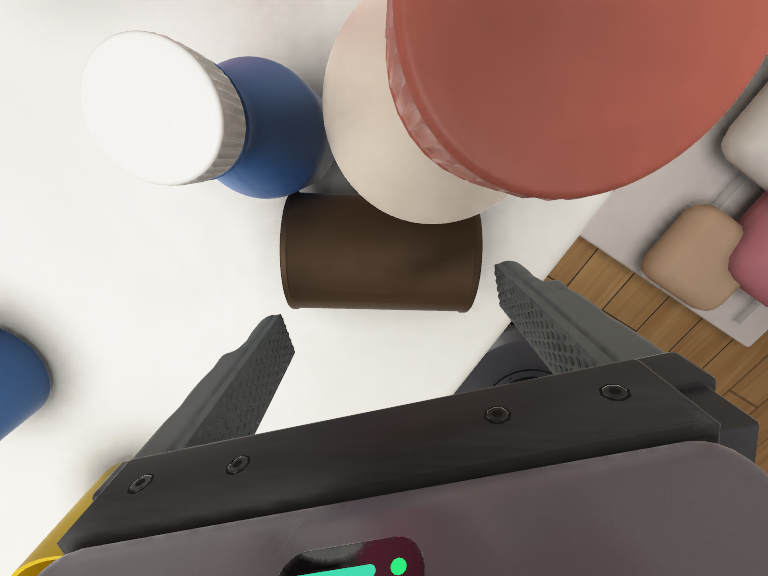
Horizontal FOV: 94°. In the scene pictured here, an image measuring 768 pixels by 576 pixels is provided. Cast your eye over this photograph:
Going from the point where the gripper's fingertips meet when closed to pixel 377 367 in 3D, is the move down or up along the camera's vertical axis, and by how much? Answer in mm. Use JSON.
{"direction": "down", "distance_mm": 50}

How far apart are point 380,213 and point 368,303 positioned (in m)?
0.05

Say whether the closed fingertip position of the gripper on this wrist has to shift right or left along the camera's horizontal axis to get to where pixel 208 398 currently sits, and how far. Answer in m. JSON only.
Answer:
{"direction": "left", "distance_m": 0.062}

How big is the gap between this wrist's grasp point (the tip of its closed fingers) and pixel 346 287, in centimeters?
2.5

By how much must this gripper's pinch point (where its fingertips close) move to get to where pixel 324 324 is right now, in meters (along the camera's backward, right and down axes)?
(-0.076, -0.047, 0.015)

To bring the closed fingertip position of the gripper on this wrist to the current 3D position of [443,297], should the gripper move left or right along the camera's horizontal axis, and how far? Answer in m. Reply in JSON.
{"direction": "right", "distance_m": 0.028}

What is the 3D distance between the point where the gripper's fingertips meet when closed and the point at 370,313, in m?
0.07

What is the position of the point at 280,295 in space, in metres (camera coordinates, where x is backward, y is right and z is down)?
(-0.252, -0.073, 0.005)

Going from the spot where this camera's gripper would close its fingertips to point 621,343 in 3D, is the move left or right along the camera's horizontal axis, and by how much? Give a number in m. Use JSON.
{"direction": "right", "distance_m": 0.058}

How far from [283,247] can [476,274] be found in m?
0.10

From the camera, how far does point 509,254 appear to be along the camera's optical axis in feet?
0.80

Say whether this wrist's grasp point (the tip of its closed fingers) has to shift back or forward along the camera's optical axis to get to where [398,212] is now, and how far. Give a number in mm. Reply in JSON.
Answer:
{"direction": "back", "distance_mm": 77}

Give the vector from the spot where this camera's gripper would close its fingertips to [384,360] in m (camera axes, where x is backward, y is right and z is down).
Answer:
(-0.087, -0.003, 0.044)

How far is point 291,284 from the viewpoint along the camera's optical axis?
0.595 ft

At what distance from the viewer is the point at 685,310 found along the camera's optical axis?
1061 millimetres

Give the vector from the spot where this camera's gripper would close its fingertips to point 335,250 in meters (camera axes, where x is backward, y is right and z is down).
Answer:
(0.010, -0.027, -0.030)

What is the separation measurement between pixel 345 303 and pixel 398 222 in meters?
0.05

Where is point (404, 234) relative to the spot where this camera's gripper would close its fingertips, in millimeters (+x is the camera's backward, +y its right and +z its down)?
(9, 7, -38)

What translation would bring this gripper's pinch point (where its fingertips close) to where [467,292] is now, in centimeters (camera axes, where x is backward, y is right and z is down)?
(0.0, 4.0, -0.9)

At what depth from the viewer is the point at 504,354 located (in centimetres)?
79.2
